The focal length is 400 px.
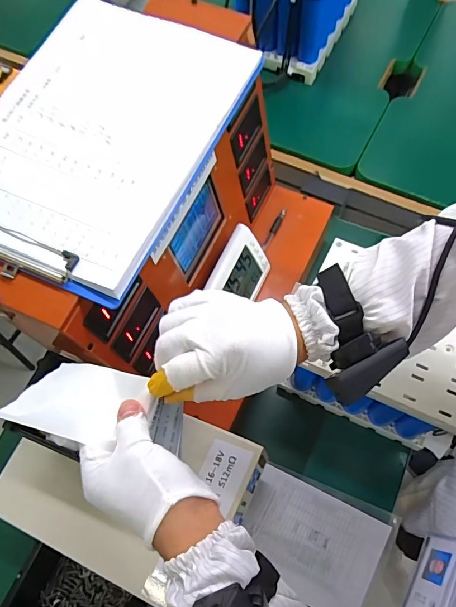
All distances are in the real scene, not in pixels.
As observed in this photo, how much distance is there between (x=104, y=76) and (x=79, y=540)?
51.1 centimetres

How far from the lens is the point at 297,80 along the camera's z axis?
2.888 ft

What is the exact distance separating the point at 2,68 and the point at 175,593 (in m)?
1.02

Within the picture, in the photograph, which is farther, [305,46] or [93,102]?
[305,46]

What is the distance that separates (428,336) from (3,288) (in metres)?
0.37

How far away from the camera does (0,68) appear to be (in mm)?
932

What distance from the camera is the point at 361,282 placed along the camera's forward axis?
332 millimetres

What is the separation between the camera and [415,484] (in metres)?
0.53

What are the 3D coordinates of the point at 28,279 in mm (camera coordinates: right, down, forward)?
(-176, -13, 378)

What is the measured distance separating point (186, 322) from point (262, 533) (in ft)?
1.28

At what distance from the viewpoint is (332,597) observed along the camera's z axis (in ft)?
1.53

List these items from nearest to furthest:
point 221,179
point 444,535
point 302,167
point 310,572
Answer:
1. point 444,535
2. point 310,572
3. point 221,179
4. point 302,167

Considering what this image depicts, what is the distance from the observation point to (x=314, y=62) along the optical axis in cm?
88.6

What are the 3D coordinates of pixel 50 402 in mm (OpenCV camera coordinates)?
(-148, 88, 330)

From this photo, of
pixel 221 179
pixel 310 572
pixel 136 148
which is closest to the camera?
pixel 136 148

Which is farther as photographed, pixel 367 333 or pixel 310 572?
pixel 310 572

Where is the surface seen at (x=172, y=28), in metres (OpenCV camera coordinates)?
(-0.054, -0.269, 0.489)

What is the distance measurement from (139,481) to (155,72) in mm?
409

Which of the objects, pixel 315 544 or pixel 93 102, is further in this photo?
pixel 315 544

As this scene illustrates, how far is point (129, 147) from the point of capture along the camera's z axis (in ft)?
1.40

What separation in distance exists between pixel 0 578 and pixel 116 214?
540 millimetres

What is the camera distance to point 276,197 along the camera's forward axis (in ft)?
2.23

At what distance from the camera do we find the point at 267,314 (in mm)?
336
